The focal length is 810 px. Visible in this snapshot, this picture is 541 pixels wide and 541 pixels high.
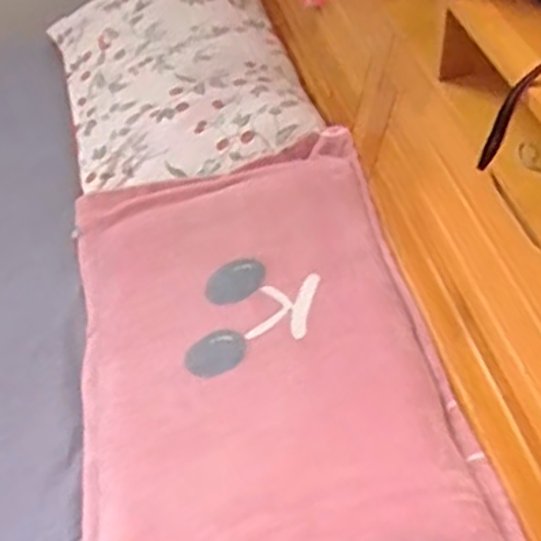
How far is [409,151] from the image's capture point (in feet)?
3.567

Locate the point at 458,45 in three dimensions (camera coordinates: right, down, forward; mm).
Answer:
(210, -251, 925)

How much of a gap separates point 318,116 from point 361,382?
0.558m

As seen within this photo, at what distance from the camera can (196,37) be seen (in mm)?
1527

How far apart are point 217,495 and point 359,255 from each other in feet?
1.338

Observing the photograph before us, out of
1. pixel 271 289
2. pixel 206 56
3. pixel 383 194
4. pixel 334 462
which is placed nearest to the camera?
pixel 334 462

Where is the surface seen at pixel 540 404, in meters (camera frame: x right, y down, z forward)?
(0.268, 0.133, 0.794)

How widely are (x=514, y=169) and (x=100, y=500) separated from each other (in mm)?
588

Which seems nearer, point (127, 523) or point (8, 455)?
point (127, 523)

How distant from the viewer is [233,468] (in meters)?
0.863

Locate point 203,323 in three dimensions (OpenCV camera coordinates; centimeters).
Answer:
(-8.6, 6.9, 103.7)

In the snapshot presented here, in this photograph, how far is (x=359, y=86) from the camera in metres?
1.251

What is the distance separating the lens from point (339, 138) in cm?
126.3

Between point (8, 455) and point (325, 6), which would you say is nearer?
point (8, 455)

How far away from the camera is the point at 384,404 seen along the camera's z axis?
90.8 cm

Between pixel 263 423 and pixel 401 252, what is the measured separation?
335 mm

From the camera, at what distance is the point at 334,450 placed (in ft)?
2.815

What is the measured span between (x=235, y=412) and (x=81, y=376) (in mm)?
269

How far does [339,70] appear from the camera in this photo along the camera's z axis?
1.324 m

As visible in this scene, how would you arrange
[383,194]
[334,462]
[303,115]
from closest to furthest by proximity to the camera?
1. [334,462]
2. [383,194]
3. [303,115]

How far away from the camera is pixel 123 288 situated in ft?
3.743

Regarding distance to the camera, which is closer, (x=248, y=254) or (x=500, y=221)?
(x=500, y=221)

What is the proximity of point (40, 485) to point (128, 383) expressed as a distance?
175mm
